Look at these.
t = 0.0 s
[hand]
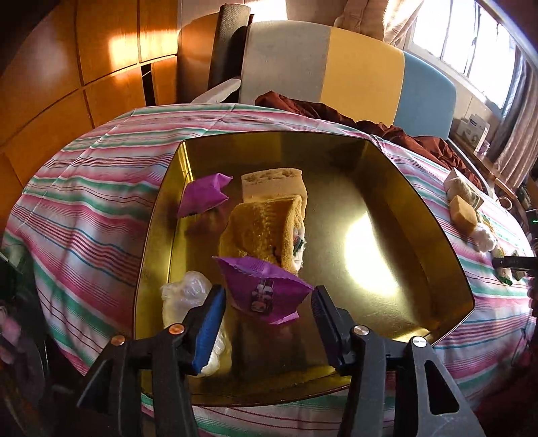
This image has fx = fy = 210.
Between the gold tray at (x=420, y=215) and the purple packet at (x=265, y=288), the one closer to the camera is the purple packet.
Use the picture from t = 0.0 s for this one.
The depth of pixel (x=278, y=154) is 27.6 cm.
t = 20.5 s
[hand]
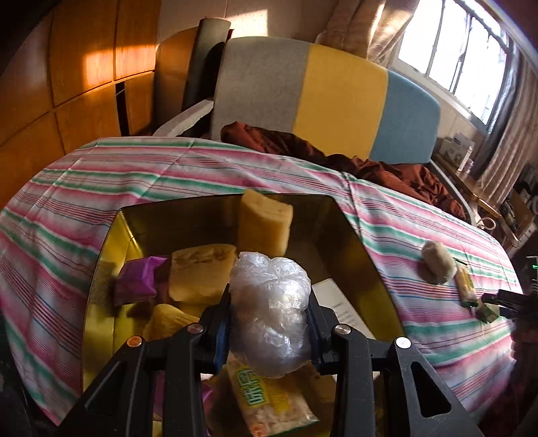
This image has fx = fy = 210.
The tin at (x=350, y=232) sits 22.5 cm from the camera.
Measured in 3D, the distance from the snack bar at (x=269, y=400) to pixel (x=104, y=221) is 31.3 cm.
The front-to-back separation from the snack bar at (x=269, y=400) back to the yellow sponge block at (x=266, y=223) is 8.3 cm.
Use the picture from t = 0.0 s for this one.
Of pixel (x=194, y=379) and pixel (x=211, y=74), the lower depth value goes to pixel (x=194, y=379).
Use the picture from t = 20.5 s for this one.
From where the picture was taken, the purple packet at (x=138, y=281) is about 16.1 cm away.
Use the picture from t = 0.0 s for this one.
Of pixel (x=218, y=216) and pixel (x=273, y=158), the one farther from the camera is pixel (x=273, y=158).
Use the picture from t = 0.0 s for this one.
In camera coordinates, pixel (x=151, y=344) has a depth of 6.7 cm.
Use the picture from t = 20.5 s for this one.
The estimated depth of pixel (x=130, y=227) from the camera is 22.0 cm.
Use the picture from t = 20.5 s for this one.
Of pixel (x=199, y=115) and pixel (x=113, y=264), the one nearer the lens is pixel (x=113, y=264).
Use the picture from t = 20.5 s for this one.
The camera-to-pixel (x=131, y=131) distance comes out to 80.6 cm.
